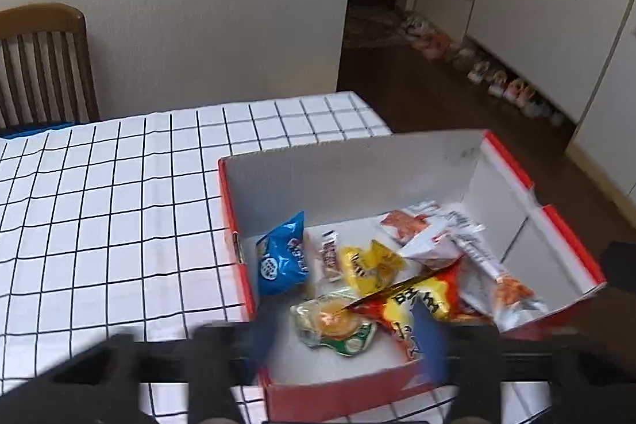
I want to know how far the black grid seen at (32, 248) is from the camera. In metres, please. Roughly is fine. The depth is 0.39 metres.
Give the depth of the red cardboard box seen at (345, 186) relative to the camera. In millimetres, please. The red cardboard box seen at (345, 186) sits about 437 millimetres away.
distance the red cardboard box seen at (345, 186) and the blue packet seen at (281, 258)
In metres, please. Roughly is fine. 0.11 metres or so.
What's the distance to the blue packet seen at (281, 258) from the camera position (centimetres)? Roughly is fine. I'd say 37 centimetres.
